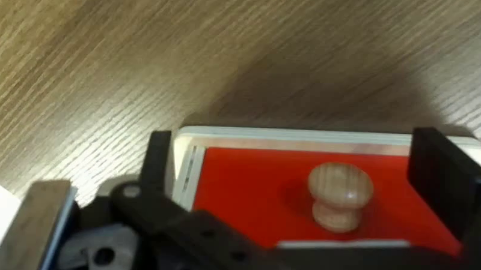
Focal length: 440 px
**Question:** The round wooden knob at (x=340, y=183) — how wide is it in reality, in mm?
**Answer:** That'd be about 20 mm.

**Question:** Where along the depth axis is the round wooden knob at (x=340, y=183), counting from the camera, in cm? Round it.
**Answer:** Its depth is about 16 cm.

